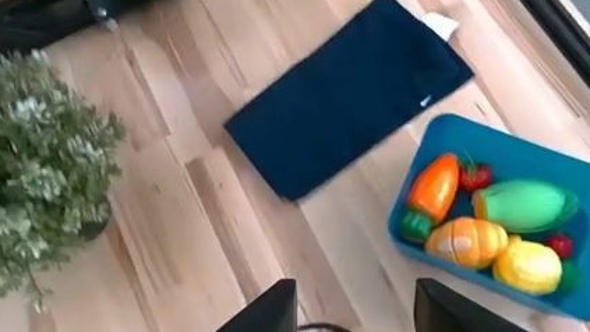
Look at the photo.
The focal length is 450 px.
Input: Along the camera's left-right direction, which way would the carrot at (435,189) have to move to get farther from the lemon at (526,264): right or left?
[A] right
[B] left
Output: B
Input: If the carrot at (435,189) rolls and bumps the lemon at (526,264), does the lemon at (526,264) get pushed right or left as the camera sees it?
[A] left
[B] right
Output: B
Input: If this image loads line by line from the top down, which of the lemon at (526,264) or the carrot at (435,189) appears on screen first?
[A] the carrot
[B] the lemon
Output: A
